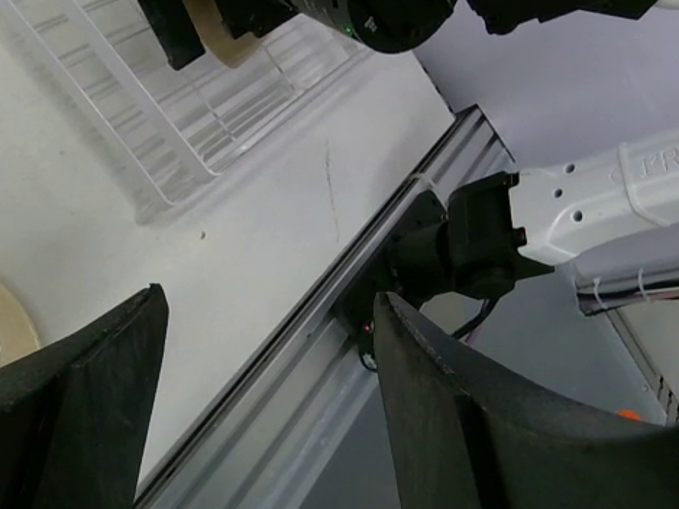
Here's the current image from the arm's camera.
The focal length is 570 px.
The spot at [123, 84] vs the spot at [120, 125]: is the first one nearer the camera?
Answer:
Yes
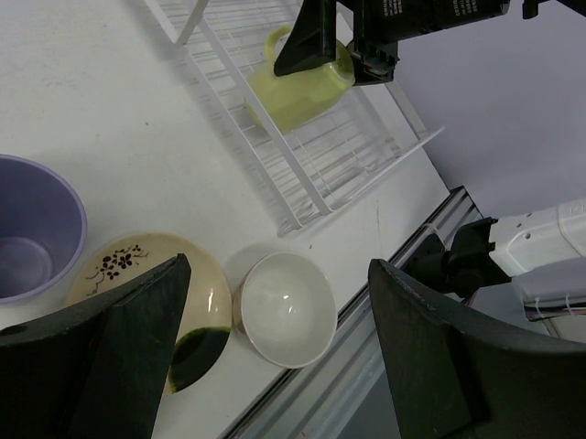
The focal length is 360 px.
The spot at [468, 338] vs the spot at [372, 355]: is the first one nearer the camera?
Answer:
Yes
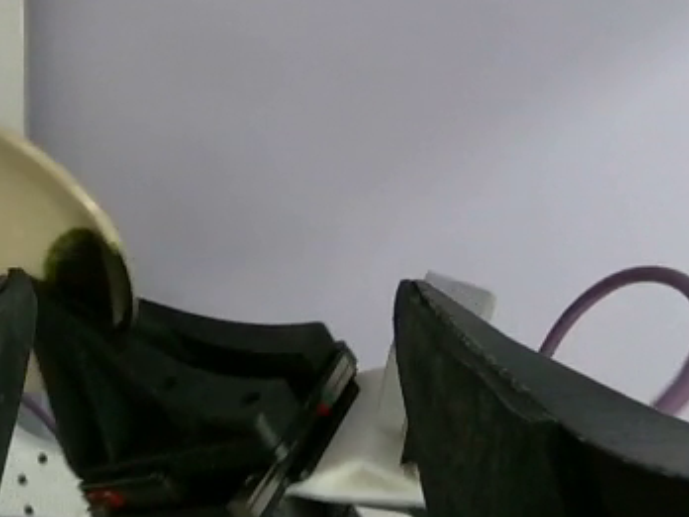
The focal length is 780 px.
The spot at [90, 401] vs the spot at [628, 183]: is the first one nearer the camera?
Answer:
Yes
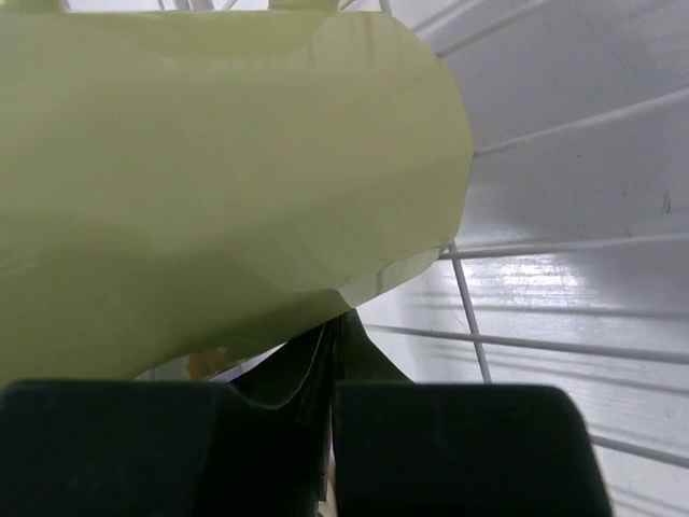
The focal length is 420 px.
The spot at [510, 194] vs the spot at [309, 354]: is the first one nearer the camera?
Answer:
No
